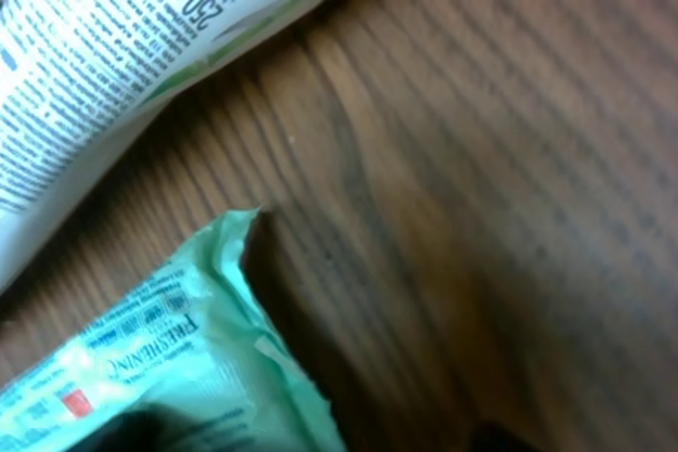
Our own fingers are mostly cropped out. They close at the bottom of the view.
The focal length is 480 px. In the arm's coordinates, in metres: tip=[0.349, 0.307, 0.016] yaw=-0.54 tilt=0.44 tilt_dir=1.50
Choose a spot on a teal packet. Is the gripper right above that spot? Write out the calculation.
Teal packet: pixel (183, 357)
Spot straight below the gripper: (308, 442)
Error right in the picture ≈ -0.020 m
Error up in the picture ≈ 0.018 m
Picture right, in the arm's axes = (cos(yaw), sin(yaw)) = (cos(-0.54), sin(-0.54)) = (0.858, -0.514)
Picture up, in the arm's axes = (-sin(yaw), cos(yaw)) = (0.514, 0.858)
Move = error right × picture right + error up × picture up = -0.020 × (0.858, -0.514) + 0.018 × (0.514, 0.858) = (-0.008, 0.026) m
Goal = tip + move = (0.349, 0.307) + (-0.008, 0.026) = (0.341, 0.333) m
Length of the move = √((-0.008)² + 0.026²) = 0.027 m
Lined up (within 0.02 m)? 0.027 ≥ 0.02, so no
